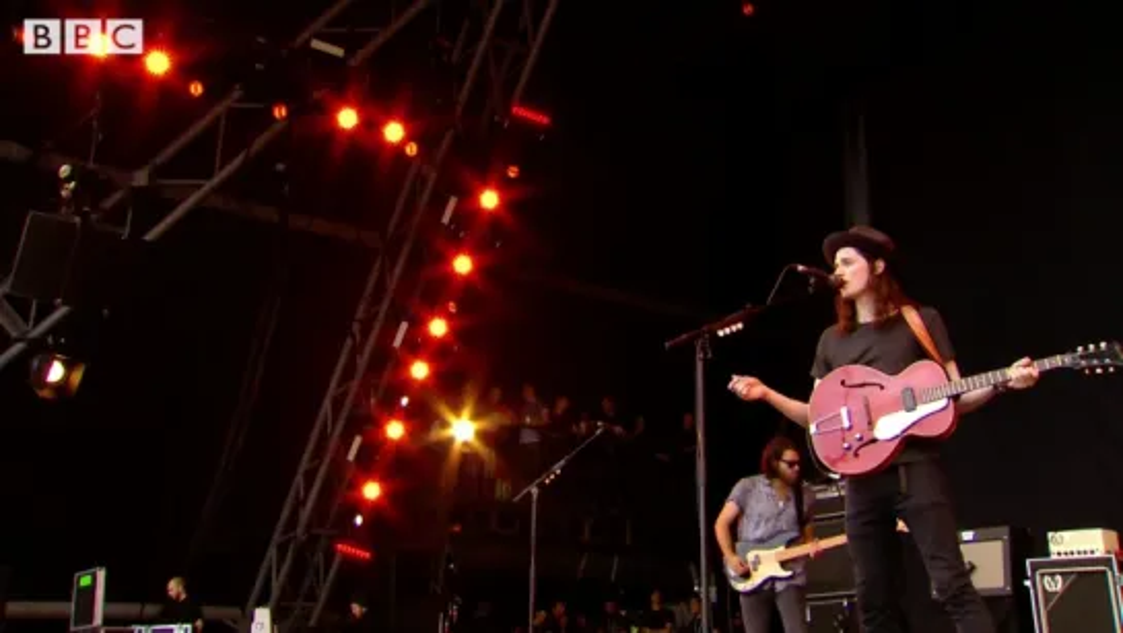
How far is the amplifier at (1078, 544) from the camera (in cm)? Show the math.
Edge pixels: (1047, 543), (1119, 541)
True size parallel to the image plane ≈ 40.4 cm
Size in pixels = √((1119 − 1047)² + (543 − 541)²) = 72 px
Focal length ≈ 1120 px
Depth = focal length × true size ÷ size in pixels = 1120 × 40.4 ÷ 72 = 628.4 cm
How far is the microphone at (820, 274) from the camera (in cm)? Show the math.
Edge pixels: (793, 266), (842, 283)
True size parallel to the image plane ≈ 20.4 cm
Size in pixels = √((842 − 793)² + (283 − 266)²) = 52 px
Depth = focal length × true size ÷ size in pixels = 1120 × 20.4 ÷ 52 = 439.4 cm
